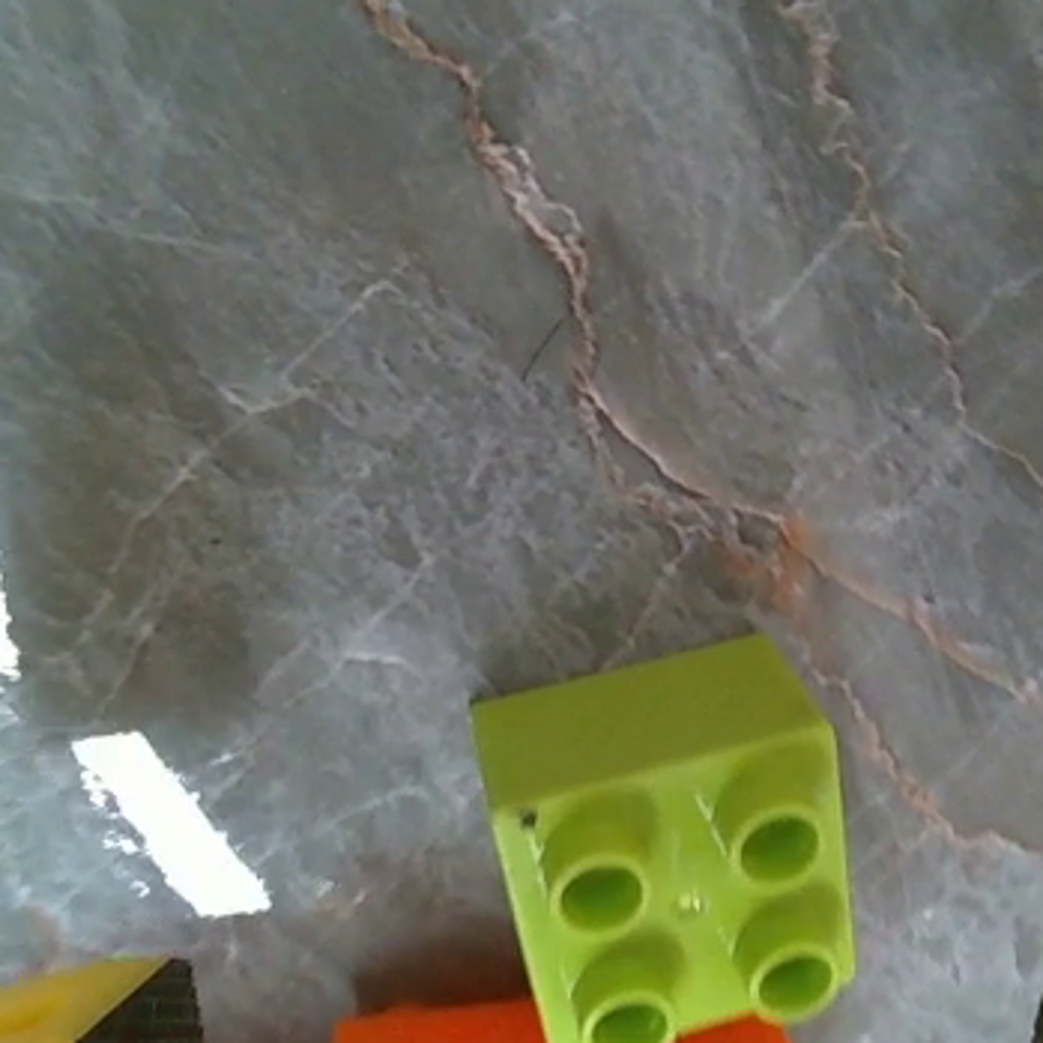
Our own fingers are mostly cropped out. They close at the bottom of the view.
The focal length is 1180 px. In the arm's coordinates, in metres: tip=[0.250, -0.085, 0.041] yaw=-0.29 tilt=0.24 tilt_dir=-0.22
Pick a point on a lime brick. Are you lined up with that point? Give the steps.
Lime brick: pixel (670, 850)
Spot straight below the gripper: (588, 930)
Gap right in the image: about 0.008 m
Gap up in the image: about 0.004 m
Image right, in the arm's axes = (cos(yaw), sin(yaw)) = (cos(-0.29), sin(-0.29)) = (0.958, -0.286)
Image up, in the arm's axes = (-sin(yaw), cos(yaw)) = (0.286, 0.958)
Move = gap right * image right + gap up * image up = 0.008 * (0.958, -0.286) + 0.004 * (0.286, 0.958) = (0.009, 0.002) m
New position = tip + move = (0.250, -0.085) + (0.009, 0.002) = (0.259, -0.083) m
Length of the move = sqrt(0.009^2 + 0.002^2) = 0.009 m
Lined up (within 0.02 m)? 0.009 < 0.02, so yes
